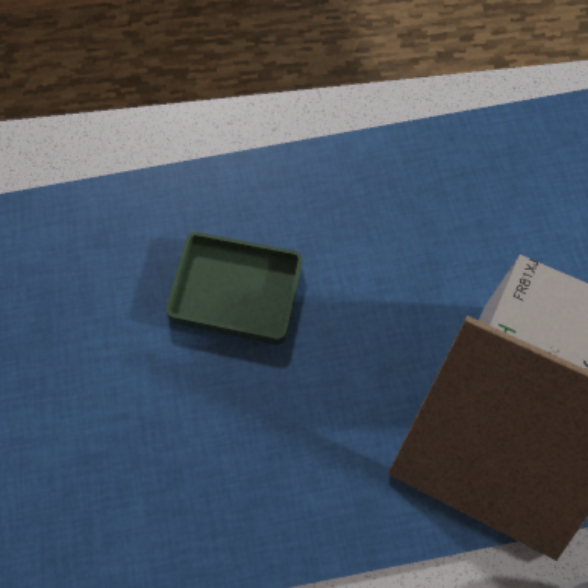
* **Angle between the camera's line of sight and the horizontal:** 68 degrees
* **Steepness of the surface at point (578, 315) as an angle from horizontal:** 0 degrees
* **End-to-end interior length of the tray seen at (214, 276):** 2.8 inches
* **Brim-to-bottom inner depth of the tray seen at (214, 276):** 0.4 inches
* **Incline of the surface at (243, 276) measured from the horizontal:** 0 degrees
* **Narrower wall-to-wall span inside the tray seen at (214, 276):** 2.2 inches
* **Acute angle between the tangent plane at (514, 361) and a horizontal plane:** 49 degrees
